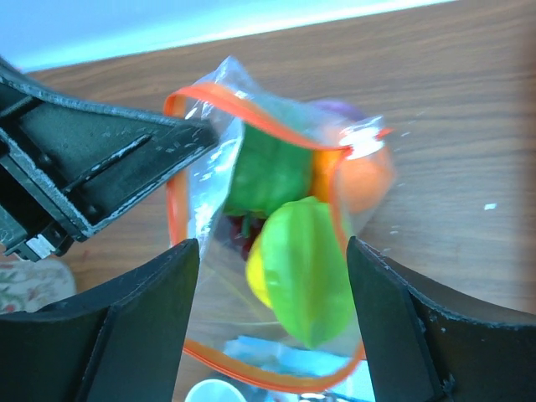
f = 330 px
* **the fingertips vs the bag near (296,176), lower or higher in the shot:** lower
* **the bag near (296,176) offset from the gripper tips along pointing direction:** 2.8 inches
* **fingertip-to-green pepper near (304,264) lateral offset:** right: 0.7 inches
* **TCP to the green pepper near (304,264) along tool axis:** 0.5 inches
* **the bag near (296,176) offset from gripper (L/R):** right: 0.6 inches
